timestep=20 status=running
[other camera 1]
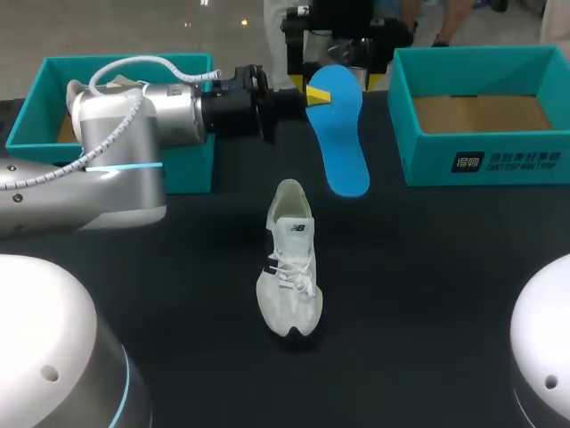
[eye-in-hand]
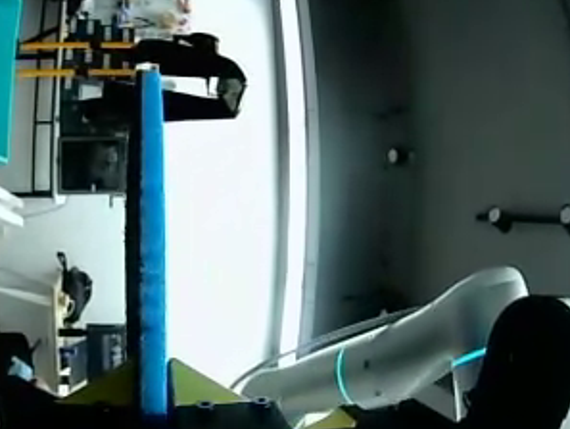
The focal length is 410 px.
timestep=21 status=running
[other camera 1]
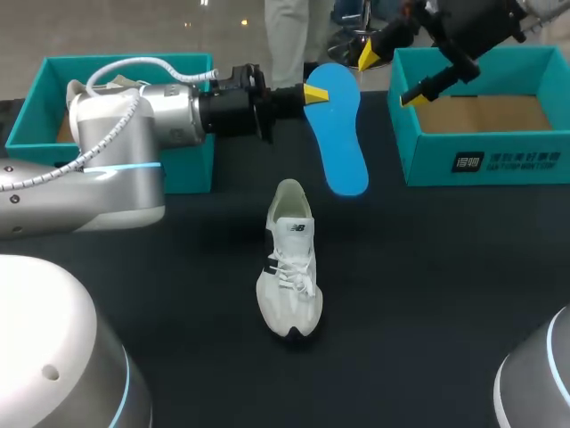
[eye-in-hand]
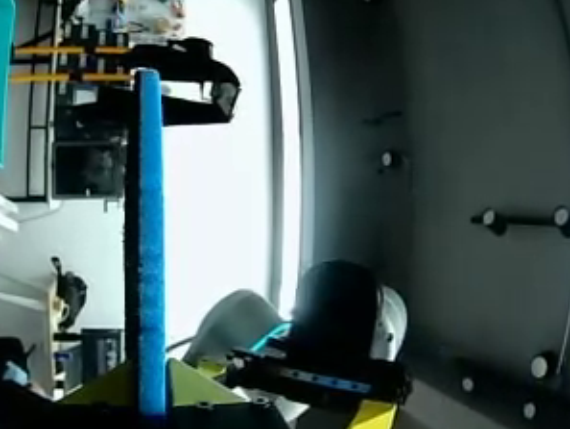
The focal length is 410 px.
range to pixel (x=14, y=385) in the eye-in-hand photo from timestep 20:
1.68 m
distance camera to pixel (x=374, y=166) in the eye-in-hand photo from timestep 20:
3.37 m
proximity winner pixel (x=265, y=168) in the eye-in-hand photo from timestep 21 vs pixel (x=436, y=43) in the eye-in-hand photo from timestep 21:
Pixel (x=436, y=43) in the eye-in-hand photo from timestep 21
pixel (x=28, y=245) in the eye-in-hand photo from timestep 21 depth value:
2.51 m
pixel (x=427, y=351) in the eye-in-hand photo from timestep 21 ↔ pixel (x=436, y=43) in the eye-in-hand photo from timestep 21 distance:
2.16 m
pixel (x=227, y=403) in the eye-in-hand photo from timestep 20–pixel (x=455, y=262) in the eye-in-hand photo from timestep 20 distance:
2.86 m
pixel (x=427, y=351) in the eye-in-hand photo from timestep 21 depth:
2.80 m
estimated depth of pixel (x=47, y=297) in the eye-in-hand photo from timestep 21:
2.13 m
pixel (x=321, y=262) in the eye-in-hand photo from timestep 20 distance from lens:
3.25 m
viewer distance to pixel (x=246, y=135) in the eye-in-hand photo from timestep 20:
3.27 m
